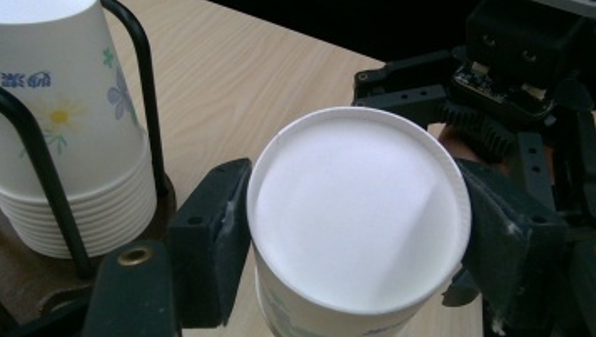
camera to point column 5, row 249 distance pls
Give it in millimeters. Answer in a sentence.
Judging by eye, point column 5, row 249 is 200 millimeters from the camera.
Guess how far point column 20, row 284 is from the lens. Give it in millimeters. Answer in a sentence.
The estimated depth of point column 20, row 284 from the camera is 190 millimeters.
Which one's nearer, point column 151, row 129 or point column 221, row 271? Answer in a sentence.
Of point column 151, row 129 and point column 221, row 271, the lower depth value goes to point column 221, row 271.
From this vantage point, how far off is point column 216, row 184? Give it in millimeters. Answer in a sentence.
The camera is separated from point column 216, row 184 by 88 millimeters.
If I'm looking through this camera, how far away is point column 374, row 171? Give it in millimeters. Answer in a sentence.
In camera coordinates, point column 374, row 171 has a depth of 89 millimeters.
